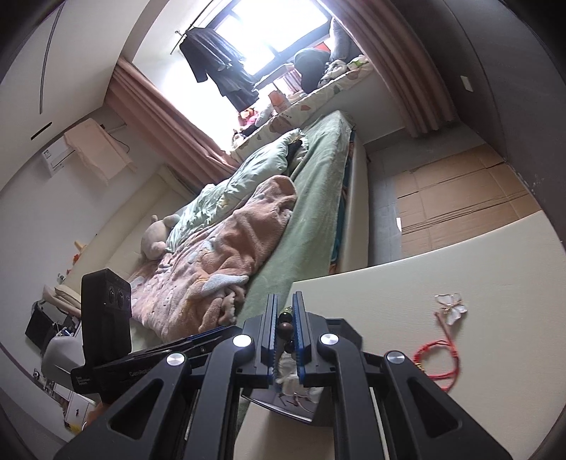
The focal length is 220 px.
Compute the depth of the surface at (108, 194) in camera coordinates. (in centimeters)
173.1 centimeters

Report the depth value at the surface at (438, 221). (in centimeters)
74.6 centimeters

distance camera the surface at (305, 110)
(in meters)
1.449 meters

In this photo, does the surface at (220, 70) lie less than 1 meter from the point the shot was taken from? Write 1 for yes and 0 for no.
0

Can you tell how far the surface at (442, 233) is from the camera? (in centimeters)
70.1 centimeters

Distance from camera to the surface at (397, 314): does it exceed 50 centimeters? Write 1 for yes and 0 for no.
0

